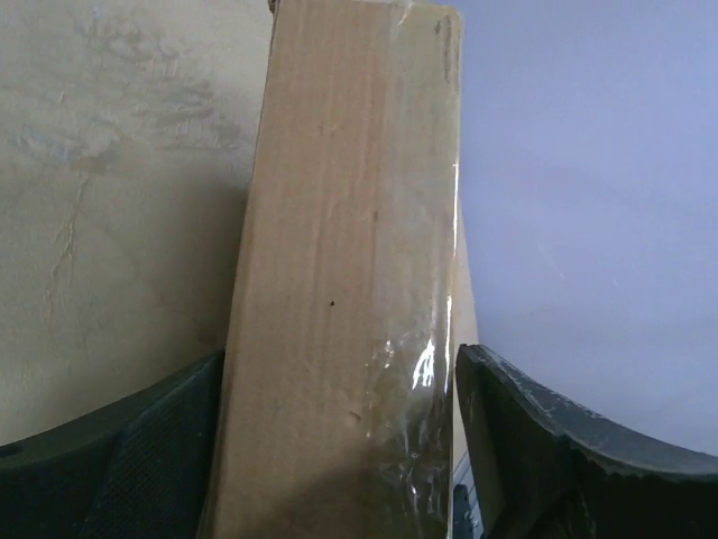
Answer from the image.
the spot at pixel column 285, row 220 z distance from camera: 13.1 cm
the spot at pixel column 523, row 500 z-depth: 8.7 cm
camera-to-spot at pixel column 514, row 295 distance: 66.3 cm
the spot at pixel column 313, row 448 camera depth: 11.7 cm
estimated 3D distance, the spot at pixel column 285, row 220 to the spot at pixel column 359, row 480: 6.9 cm
